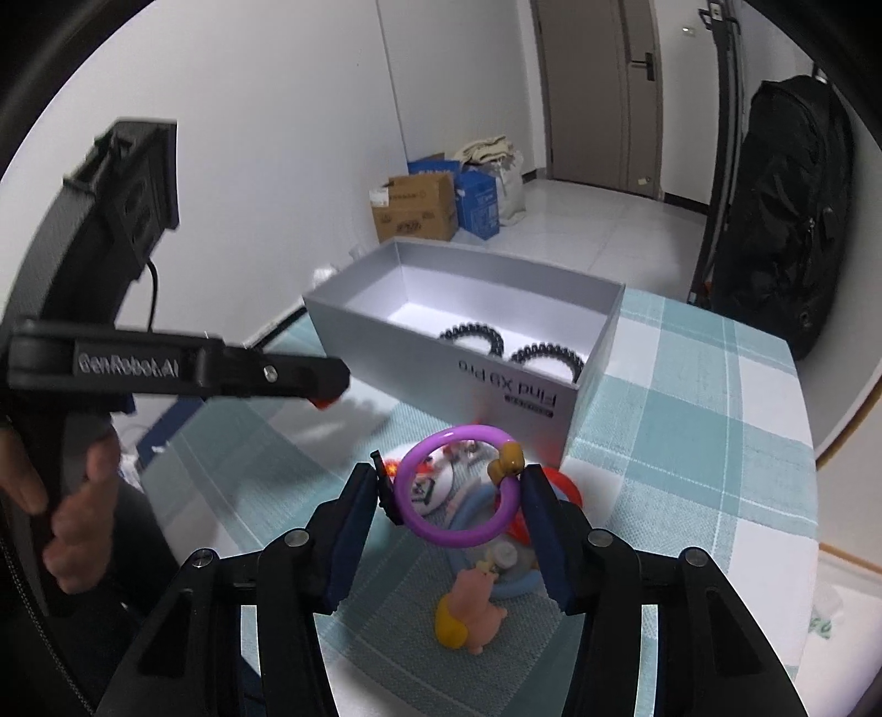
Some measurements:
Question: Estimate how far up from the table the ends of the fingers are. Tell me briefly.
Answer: The drop is 36 millimetres.

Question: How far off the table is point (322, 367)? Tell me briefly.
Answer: Its height is 70 millimetres.

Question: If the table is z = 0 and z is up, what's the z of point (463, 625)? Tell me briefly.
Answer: It's 17 millimetres up.

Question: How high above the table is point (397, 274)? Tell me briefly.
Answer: It's 32 millimetres up.

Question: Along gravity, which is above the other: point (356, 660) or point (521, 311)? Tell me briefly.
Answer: Point (521, 311) is higher.

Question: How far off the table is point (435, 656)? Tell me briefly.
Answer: It's 0 millimetres up.

